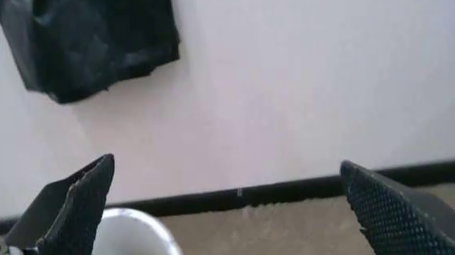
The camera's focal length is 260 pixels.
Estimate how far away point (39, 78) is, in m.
0.45
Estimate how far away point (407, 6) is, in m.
0.41
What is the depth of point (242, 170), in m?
0.63
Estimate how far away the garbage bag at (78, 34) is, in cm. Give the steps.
Real size: about 28.7 cm
Opposite edges: (5, 34), (177, 34)
Apparent size = 177 - 5 = 172 px
Depth = focal length * real size / apparent size = 260 * 28.7 / 172 = 43.4 cm
